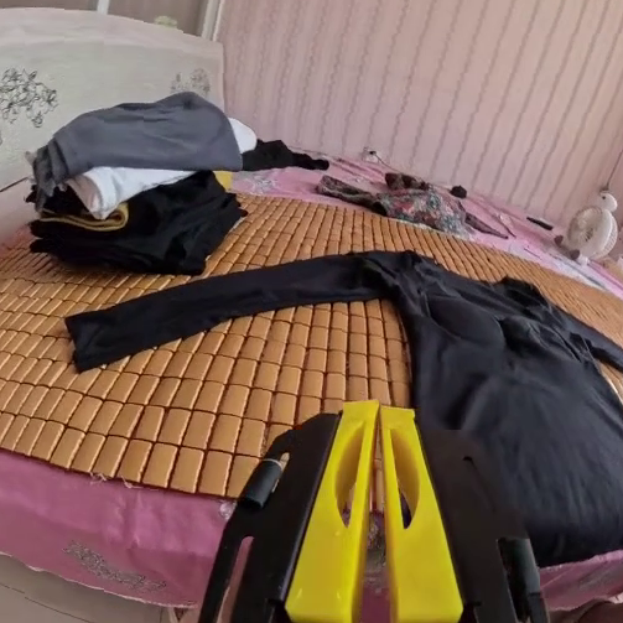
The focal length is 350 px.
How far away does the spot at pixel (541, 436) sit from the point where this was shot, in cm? 34 centimeters
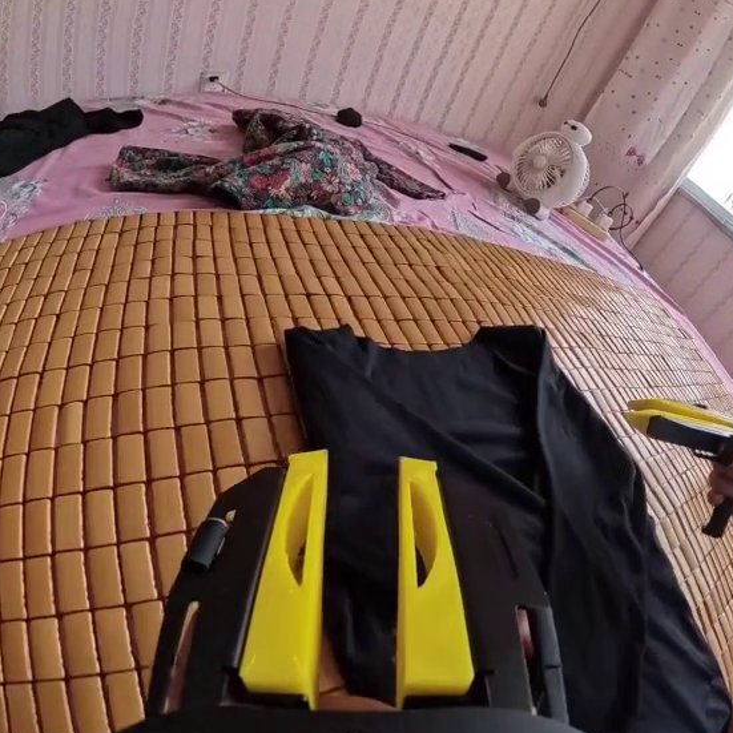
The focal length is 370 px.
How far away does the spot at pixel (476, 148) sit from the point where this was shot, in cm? 159 centimeters
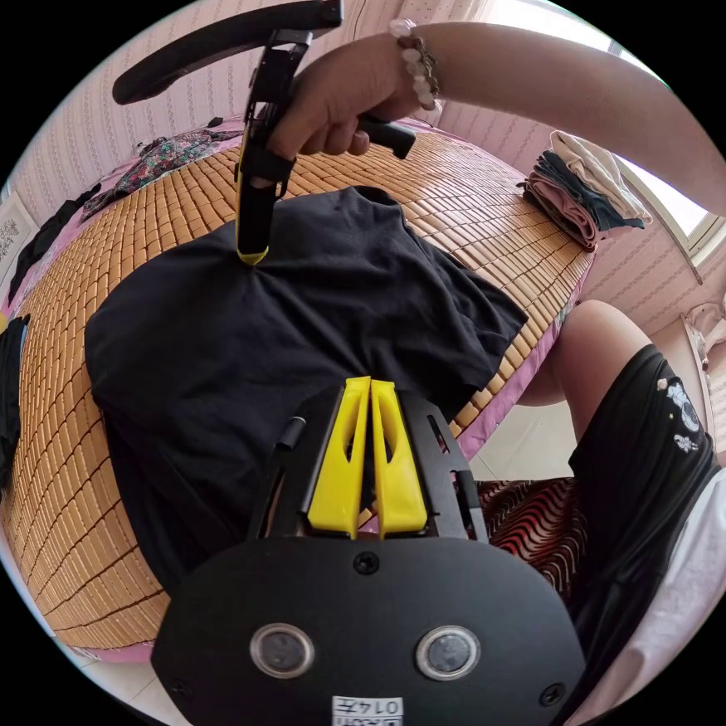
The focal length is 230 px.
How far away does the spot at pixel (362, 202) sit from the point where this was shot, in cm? 27 centimeters
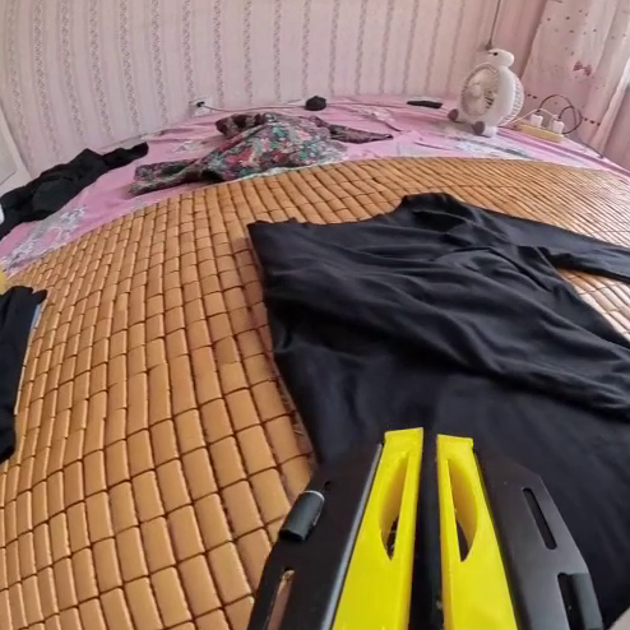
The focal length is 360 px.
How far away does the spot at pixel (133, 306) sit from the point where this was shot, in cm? 48 centimeters
